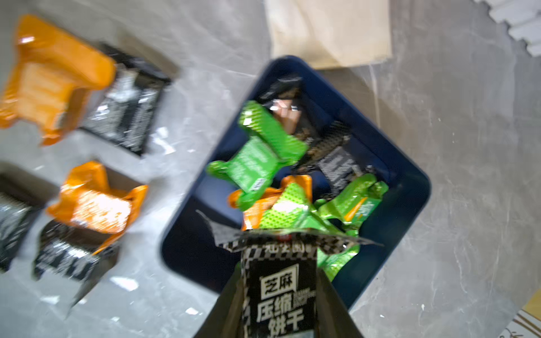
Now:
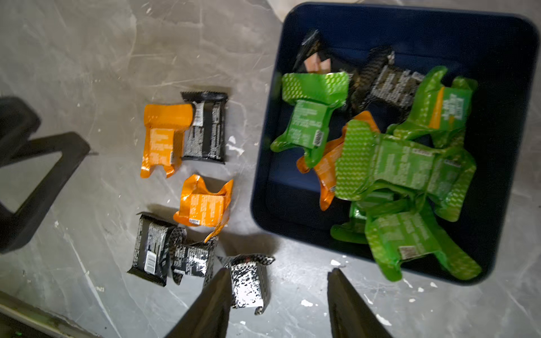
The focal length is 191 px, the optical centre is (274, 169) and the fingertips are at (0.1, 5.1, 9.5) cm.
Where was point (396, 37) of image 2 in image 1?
[357, 125]
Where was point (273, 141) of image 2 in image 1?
[212, 161]
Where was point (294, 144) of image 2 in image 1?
[232, 179]
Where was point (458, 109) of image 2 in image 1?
[367, 210]
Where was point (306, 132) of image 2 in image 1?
[248, 174]
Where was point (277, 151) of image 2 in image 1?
[212, 174]
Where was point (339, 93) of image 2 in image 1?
[293, 154]
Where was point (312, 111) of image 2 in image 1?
[261, 157]
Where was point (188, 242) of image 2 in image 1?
[72, 238]
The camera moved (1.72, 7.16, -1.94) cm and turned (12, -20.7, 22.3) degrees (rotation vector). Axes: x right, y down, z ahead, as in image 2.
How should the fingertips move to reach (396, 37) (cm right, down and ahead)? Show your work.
In image 1: (357, 125)
Lens distortion: small
With the camera's turn undone = (357, 125) rotated by (-12, 20.7, -22.3) degrees = (428, 111)
Parallax in y = 111 - 37 = 74 px
Pixels from centre = 111 - 169 = -58 px
Depth = (focal length * move down - pixels from centre * move ahead) / parallax = (191 * 7.16 - (-58) * (-1.94)) / 74 = (1367.56 - 112.52) / 74 = 1255.04 / 74 = 17.0 cm
Right of the camera ≈ 10.9 cm
Down from the camera ≈ -11.0 cm
From the fingertips = (right, down, depth) - fingertips = (10.9, -11.0, 17.0) - (0.1, 5.1, 9.5) = (10.8, -16.1, 7.5) cm
Would closing now pinch that exact spot? no
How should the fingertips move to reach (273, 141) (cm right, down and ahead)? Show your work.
In image 1: (212, 161)
Lens distortion: small
With the camera's turn undone = (212, 161) rotated by (-12, 20.7, -22.3) degrees = (290, 211)
Parallax in y = 211 - 141 = 70 px
Pixels from centre = 211 - 169 = 42 px
Depth = (focal length * move down - pixels from centre * move ahead) / parallax = (191 * 7.16 - 42 * (-1.94)) / 70 = (1367.56 - (-81.48)) / 70 = 1449.04 / 70 = 20.7 cm
Right of the camera ≈ -0.2 cm
Down from the camera ≈ -2.8 cm
From the fingertips = (right, down, depth) - fingertips = (-0.2, -2.8, 20.7) - (0.1, 5.1, 9.5) = (-0.3, -7.9, 11.2) cm
Would closing now pinch that exact spot? no
